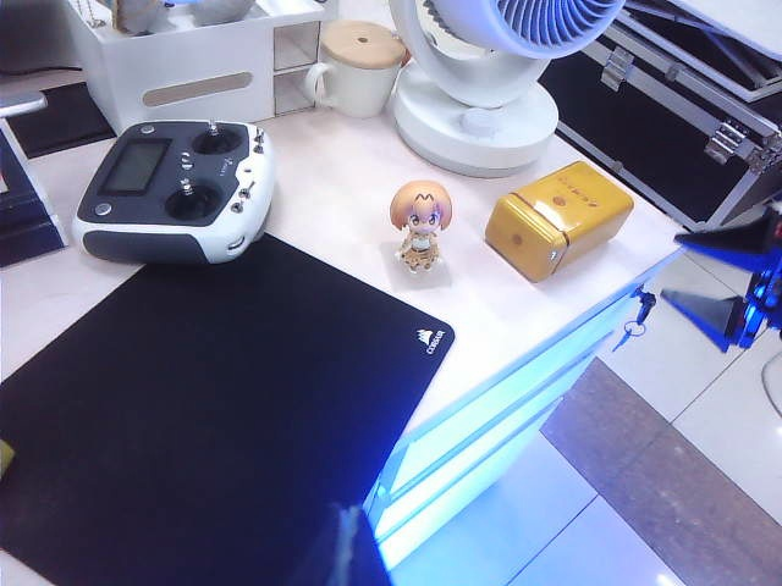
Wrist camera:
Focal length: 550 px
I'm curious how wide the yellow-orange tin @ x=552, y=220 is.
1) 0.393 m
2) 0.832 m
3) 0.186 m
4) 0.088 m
4
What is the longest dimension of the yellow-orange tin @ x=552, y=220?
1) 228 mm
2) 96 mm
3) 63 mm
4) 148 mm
4
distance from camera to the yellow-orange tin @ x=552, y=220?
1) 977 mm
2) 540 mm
2
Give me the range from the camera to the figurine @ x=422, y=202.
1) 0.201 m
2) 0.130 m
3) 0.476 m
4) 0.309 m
3
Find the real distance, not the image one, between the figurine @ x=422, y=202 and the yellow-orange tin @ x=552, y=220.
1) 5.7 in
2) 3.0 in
1
